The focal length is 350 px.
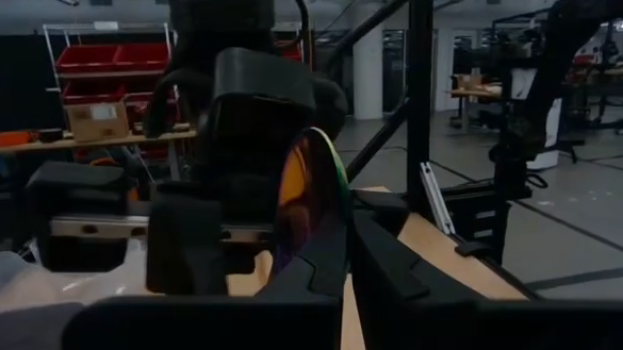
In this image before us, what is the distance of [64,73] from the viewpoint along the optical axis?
347.5 cm

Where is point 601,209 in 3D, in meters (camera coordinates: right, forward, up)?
(2.369, 2.728, -0.279)

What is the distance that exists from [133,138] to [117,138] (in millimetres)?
109

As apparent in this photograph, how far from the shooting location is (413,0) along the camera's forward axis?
0.63m

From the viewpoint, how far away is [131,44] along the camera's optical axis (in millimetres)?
3564

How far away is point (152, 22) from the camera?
14.446 feet

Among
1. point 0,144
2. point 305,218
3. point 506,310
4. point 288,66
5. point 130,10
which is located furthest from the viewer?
point 130,10

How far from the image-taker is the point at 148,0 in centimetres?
437.5

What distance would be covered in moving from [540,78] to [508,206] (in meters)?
0.28

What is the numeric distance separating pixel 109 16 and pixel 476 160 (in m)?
4.83

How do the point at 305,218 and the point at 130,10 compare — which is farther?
the point at 130,10

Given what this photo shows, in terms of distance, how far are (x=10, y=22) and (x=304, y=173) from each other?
5551 mm

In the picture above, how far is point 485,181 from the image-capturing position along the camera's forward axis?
82.0 cm

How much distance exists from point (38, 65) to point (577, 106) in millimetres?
6264

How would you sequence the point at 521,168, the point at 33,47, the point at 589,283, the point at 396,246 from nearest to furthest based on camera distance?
the point at 396,246, the point at 521,168, the point at 589,283, the point at 33,47

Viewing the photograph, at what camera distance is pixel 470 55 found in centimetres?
493.8

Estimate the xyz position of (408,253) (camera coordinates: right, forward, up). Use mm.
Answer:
(22, 76, -18)

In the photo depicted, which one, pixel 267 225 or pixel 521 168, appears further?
pixel 521 168

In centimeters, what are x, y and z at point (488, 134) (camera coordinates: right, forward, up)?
(269.5, 515.9, 61.6)

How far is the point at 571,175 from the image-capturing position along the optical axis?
361.0 centimetres

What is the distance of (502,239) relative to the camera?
0.76 meters

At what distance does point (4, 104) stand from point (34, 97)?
0.887 feet

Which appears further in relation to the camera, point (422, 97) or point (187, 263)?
point (422, 97)
